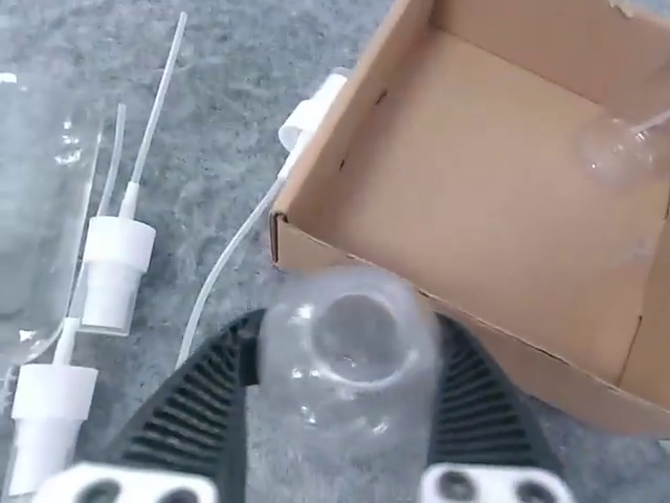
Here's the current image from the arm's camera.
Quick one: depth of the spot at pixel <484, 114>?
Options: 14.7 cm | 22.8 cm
22.8 cm
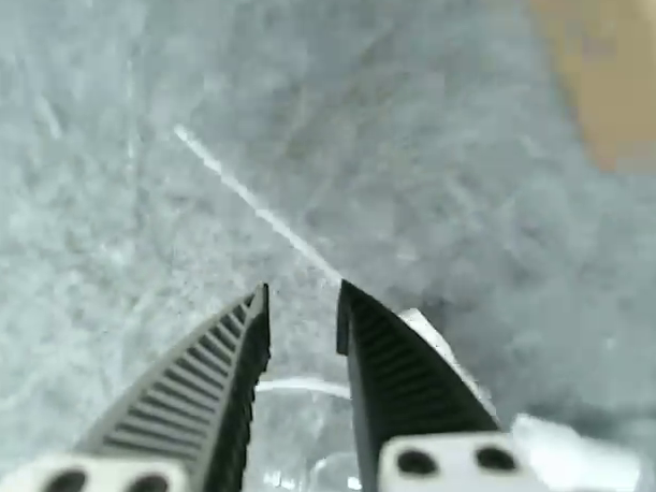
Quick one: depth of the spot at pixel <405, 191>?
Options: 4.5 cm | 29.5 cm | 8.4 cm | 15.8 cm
15.8 cm
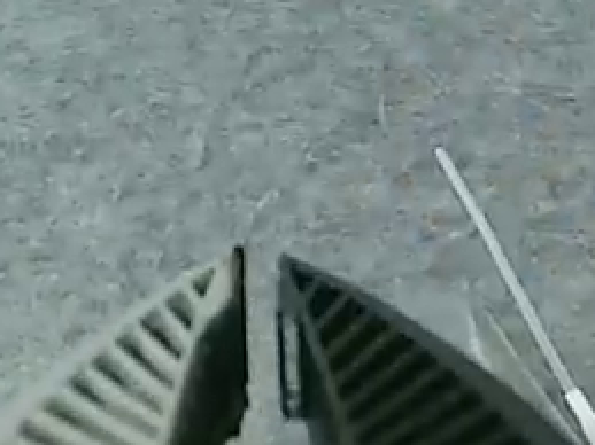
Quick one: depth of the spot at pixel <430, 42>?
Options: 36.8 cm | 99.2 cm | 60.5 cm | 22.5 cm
36.8 cm
